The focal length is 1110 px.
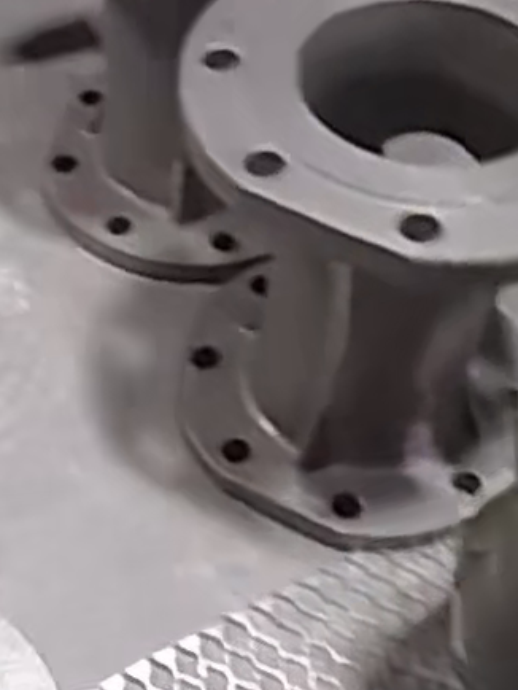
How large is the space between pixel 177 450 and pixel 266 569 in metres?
0.12

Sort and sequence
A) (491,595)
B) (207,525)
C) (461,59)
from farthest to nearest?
(207,525) > (461,59) > (491,595)

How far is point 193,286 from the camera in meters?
0.97

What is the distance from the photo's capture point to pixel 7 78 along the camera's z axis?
1.17m

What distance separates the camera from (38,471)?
0.83m

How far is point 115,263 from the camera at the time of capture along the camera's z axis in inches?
38.44

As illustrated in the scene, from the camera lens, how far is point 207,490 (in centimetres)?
82.1

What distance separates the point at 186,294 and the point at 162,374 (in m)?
0.11

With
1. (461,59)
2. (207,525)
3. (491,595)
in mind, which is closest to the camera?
(491,595)

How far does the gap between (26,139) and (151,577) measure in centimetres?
50.1

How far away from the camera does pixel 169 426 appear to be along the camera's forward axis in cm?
84.7

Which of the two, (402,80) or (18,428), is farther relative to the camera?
(18,428)

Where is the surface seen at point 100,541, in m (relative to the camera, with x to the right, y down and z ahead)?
(-0.115, 0.142, 0.792)

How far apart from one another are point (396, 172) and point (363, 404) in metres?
0.23

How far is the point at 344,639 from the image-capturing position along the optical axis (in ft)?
2.47

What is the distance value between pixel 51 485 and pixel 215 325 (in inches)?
8.15

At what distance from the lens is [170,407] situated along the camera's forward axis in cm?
85.6

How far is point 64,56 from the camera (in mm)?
1149

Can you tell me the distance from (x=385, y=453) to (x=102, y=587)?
0.23 meters

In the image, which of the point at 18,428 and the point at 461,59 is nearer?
the point at 461,59

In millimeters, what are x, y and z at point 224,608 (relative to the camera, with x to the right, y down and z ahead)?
(-23, 184, 766)

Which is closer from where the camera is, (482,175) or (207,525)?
(482,175)

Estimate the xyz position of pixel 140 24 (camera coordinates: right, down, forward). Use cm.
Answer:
(-11.4, -29.8, 109.6)
